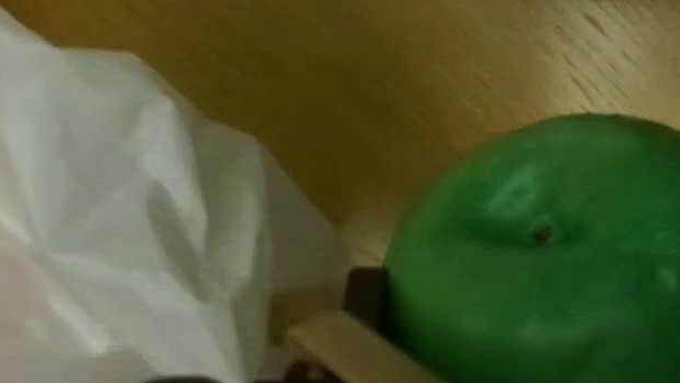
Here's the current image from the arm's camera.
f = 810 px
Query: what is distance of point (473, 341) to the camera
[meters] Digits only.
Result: 0.126
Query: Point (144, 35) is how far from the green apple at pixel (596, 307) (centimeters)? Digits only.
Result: 17.3
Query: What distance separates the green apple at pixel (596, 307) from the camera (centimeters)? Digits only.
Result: 12.1
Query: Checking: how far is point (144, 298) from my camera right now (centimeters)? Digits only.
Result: 17.5
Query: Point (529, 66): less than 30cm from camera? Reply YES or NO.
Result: YES
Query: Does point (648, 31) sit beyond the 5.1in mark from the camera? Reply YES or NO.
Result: YES
